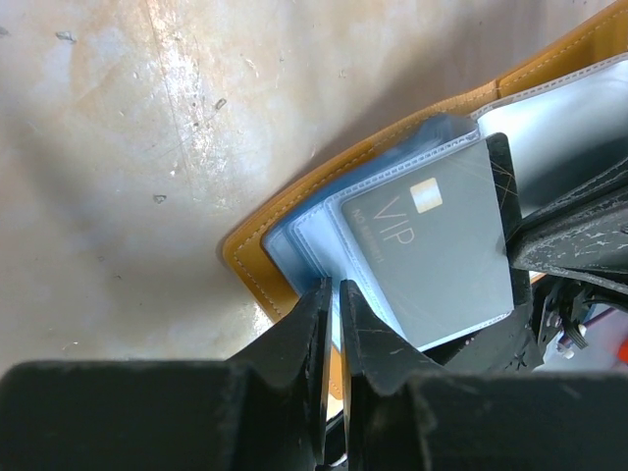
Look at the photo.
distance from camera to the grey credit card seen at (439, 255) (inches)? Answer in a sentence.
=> From the lens, the grey credit card seen at (439, 255) is about 5.8 inches away.
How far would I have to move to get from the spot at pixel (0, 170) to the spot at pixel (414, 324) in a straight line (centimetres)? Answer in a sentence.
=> The spot at pixel (0, 170) and the spot at pixel (414, 324) are 13.5 centimetres apart.
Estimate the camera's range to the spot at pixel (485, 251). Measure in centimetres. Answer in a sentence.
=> Along the camera's viewing axis, the spot at pixel (485, 251) is 14.8 centimetres out.
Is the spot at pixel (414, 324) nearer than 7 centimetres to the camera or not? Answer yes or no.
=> no
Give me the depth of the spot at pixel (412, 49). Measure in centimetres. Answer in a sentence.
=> The distance from the camera to the spot at pixel (412, 49) is 14.4 centimetres.
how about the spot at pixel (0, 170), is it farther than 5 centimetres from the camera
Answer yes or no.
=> yes
